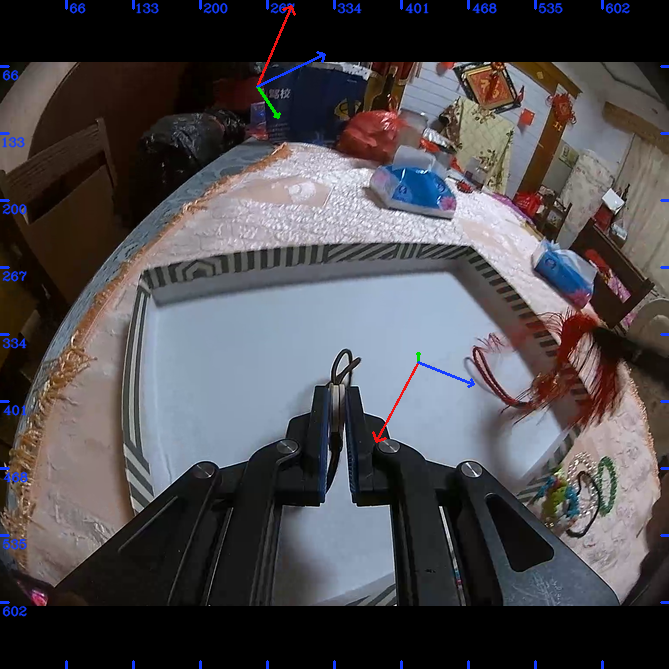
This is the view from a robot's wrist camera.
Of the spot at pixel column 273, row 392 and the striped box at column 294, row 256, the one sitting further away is the striped box at column 294, row 256.
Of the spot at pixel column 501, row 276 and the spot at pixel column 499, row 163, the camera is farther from the spot at pixel column 499, row 163.
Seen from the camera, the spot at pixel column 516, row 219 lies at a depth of 59.8 cm.
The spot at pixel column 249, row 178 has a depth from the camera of 37.4 cm.
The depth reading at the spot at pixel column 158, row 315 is 17.2 cm.
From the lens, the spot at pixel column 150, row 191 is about 49.9 cm away.
